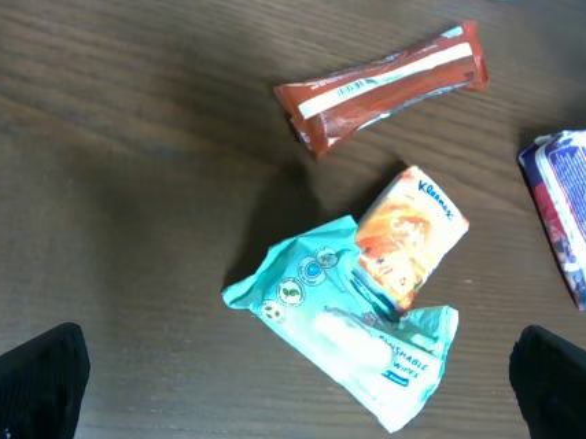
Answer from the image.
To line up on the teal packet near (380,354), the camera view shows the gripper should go down.
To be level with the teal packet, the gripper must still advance 8.6 centimeters.
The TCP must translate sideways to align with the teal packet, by 4.0 centimeters to the right.
